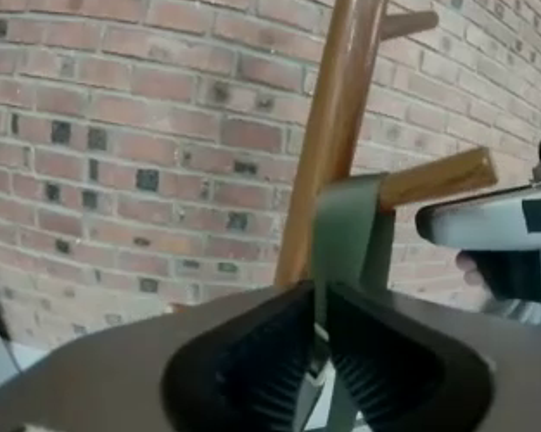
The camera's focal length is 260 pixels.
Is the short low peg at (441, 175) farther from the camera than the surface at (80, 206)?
no
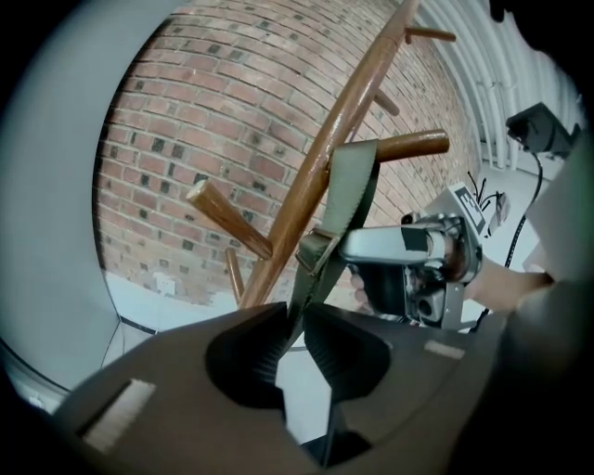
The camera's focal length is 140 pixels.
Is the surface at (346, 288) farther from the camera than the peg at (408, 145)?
yes
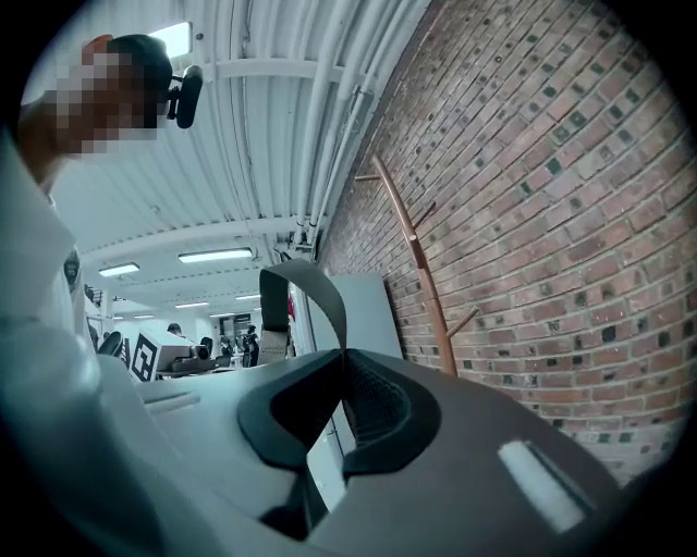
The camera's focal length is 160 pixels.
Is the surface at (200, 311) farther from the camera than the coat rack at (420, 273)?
yes
